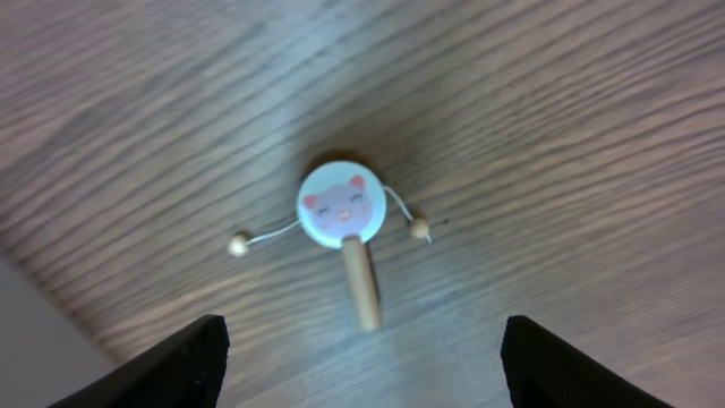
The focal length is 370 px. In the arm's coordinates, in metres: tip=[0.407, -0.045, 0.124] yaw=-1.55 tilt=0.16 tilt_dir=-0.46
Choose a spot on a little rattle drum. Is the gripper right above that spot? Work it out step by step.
Little rattle drum: at (340, 210)
Spot straight below the gripper: (344, 205)
Offset right in the picture ~ -0.003 m
Offset up in the picture ~ -0.003 m
Picture right, in the arm's axes = (cos(yaw), sin(yaw)) = (cos(-1.55), sin(-1.55)) = (0.021, -1.000)
Picture up, in the arm's axes = (-sin(yaw), cos(yaw)) = (1.000, 0.021)
Move = offset right * picture right + offset up * picture up = -0.003 * (0.021, -1.000) + (-0.003) * (1.000, 0.021) = (-0.003, 0.003) m
New position = tip + move = (0.407, -0.045) + (-0.003, 0.003) = (0.404, -0.042) m
Distance to move = sqrt((-0.003)**2 + 0.003**2) = 0.004 m
Lined up (within 0.02 m)? 0.004 < 0.02, so yes
